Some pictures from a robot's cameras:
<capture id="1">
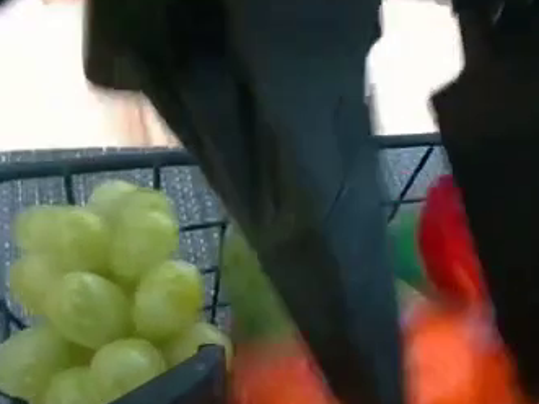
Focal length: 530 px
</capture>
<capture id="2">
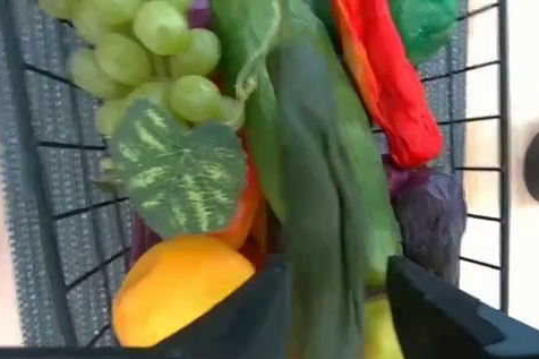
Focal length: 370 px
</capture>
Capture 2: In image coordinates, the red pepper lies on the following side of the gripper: right.
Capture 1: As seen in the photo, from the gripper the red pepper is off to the right.
